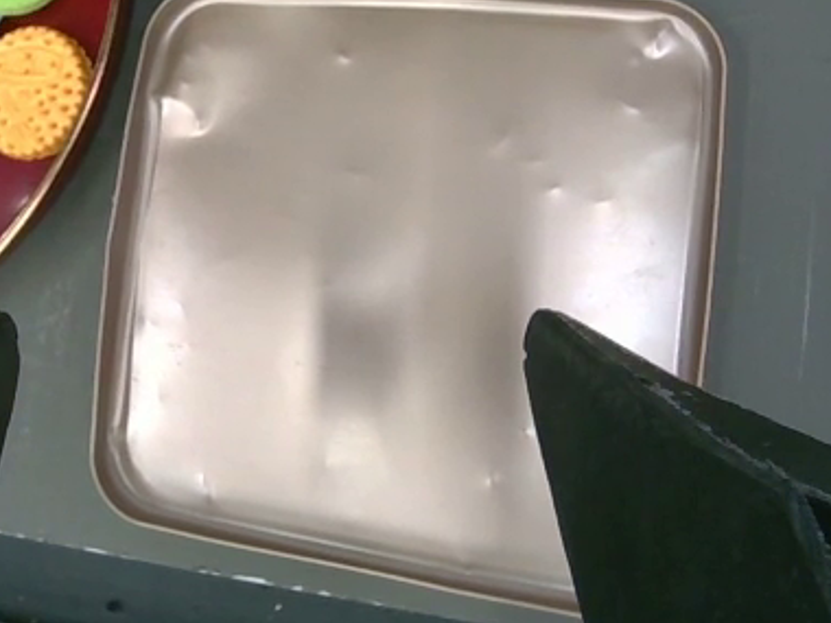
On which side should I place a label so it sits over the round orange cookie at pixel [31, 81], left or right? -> left
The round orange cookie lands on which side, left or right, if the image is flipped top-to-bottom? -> left
